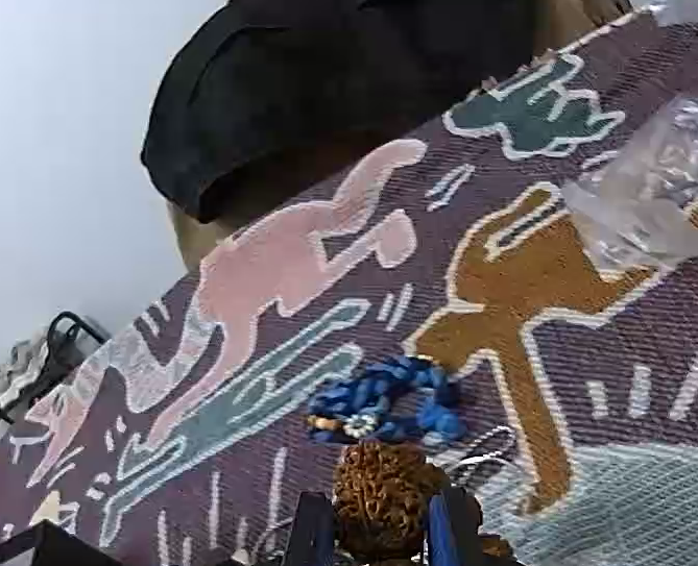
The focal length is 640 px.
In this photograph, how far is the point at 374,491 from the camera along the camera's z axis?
12.5 centimetres

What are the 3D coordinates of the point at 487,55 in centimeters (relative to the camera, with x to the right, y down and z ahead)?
(12.0, -20.3, 53.6)

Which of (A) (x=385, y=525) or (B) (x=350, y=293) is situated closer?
(A) (x=385, y=525)

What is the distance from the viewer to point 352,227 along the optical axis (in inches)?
17.84

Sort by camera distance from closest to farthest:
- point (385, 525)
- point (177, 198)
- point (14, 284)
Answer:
point (385, 525) < point (177, 198) < point (14, 284)

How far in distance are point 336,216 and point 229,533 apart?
23.7 cm

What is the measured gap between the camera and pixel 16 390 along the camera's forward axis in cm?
183.5

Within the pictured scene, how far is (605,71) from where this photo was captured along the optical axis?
1.260 feet

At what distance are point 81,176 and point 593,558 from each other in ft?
5.960

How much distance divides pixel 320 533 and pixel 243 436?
0.274 metres

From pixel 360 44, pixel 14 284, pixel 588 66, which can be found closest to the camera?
pixel 588 66

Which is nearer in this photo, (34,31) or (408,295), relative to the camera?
(408,295)

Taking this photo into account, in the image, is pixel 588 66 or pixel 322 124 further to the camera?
pixel 322 124

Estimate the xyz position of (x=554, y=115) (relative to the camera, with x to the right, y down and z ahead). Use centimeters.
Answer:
(13.2, -11.1, 39.5)

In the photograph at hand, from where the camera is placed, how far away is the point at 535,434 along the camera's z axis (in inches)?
9.49

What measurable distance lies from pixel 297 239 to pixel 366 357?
15.6cm

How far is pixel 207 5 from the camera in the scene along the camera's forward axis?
153.3 centimetres

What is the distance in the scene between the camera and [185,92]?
0.684 m

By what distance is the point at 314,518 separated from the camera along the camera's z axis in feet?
0.350

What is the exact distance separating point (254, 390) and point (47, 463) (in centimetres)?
28.4

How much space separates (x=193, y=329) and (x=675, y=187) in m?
0.373

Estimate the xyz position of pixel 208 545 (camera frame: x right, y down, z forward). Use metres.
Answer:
(-0.076, 0.138, 0.315)

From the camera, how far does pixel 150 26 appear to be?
154.2 cm
